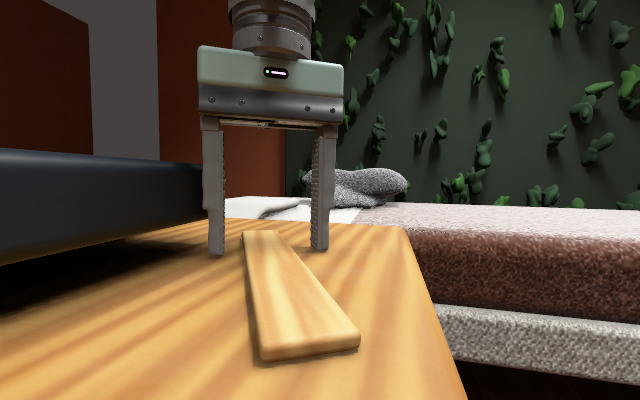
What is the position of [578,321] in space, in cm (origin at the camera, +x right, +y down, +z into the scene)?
(53.3, 25.0, 60.6)

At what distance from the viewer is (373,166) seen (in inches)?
94.05

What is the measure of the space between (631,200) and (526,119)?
0.830 metres

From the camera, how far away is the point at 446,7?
86.25 inches

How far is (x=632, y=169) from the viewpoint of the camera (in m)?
2.008

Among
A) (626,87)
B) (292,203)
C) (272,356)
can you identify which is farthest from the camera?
(626,87)

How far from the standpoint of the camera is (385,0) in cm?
228.1

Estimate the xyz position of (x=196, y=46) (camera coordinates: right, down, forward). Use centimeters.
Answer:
(-115.9, -144.0, 275.9)

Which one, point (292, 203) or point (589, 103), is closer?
point (292, 203)

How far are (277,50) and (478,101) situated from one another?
94.31 inches

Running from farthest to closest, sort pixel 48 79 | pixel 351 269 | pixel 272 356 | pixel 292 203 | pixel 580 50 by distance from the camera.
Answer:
1. pixel 48 79
2. pixel 580 50
3. pixel 292 203
4. pixel 351 269
5. pixel 272 356

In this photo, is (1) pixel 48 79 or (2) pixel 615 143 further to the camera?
(1) pixel 48 79

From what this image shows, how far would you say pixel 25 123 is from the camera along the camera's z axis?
3554mm

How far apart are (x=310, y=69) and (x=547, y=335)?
717 mm

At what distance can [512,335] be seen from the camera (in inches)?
24.46

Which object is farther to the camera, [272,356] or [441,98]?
[441,98]

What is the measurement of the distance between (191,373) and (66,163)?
118mm

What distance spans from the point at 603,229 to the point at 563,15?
1936mm

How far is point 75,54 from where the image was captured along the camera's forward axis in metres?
4.090

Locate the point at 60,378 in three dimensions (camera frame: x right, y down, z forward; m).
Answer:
(-0.082, 0.056, 0.093)

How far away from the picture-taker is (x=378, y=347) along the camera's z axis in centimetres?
11.3

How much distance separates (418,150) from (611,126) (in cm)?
126.7

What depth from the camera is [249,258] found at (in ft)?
0.671
